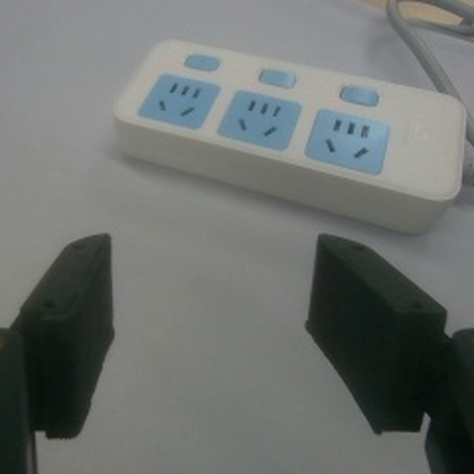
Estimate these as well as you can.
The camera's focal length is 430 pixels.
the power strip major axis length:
16.2 cm
